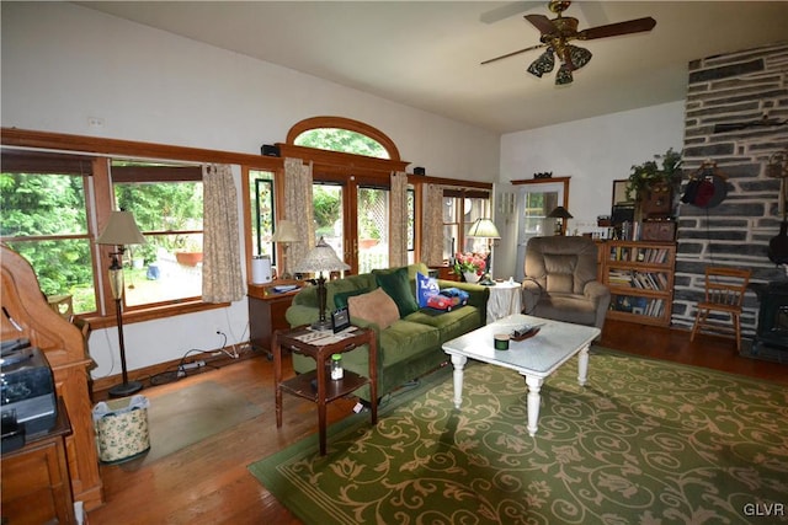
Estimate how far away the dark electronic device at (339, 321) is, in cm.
262.7
